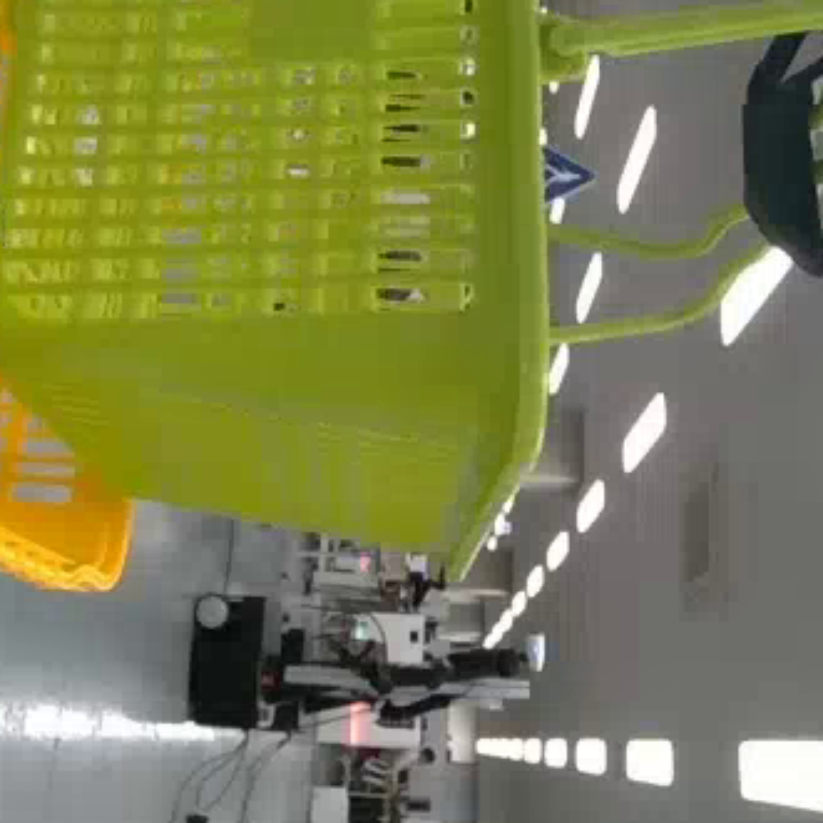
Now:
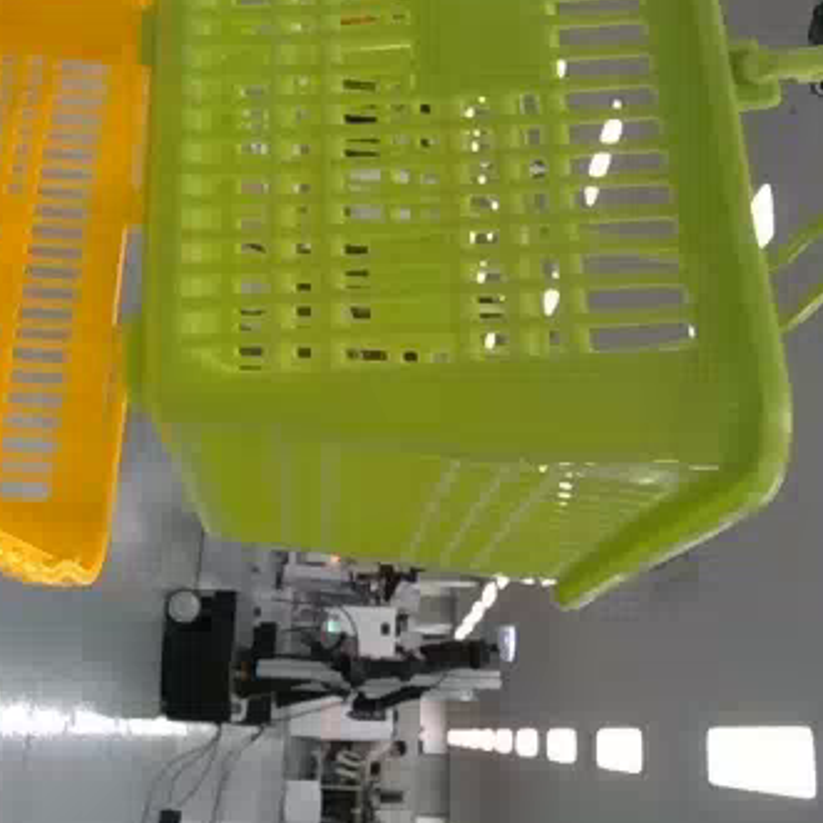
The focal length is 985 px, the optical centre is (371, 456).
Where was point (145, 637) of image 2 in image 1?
[173, 643]
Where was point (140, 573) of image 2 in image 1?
[168, 578]
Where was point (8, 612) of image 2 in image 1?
[38, 616]
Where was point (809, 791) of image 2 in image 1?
out of view
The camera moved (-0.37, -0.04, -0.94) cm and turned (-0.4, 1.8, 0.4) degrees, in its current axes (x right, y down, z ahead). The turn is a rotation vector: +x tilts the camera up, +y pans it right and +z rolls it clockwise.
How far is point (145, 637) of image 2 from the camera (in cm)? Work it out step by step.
Same point in image 1: (173, 643)
Lens distortion: small
Corrected for the turn = (173, 643) rotated by (0.4, -1.8, -0.4) degrees = (142, 639)
Shift in x = 142 - 145 = -3 px, too small to triangulate
Depth by eye: about 414.2 cm
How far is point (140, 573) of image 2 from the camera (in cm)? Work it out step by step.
Same point in image 1: (168, 578)
Lens distortion: small
Corrected for the turn = (168, 578) rotated by (0.4, -1.8, -0.4) degrees = (137, 573)
Shift in x = 137 - 140 = -3 px, too small to triangulate
Depth by eye: about 402.1 cm
